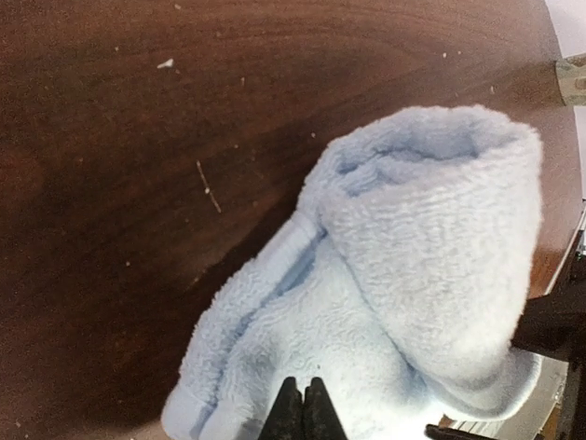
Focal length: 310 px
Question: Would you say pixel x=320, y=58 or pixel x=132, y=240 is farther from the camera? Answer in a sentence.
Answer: Pixel x=320, y=58 is deeper.

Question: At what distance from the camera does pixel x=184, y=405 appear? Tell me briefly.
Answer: Close to 7.8 cm.

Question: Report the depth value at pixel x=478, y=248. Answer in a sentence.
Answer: It's 7.5 cm away.

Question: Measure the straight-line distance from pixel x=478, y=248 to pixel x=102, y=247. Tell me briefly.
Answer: Around 11.0 cm.

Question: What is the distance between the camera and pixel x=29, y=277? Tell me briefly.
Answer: 7.2 cm or so.

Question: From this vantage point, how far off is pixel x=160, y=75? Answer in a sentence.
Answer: Its depth is about 8.9 cm.

